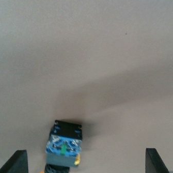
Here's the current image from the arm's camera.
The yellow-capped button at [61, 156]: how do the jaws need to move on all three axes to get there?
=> left: 1 inch, down: 1 inch, forward: 2 inches
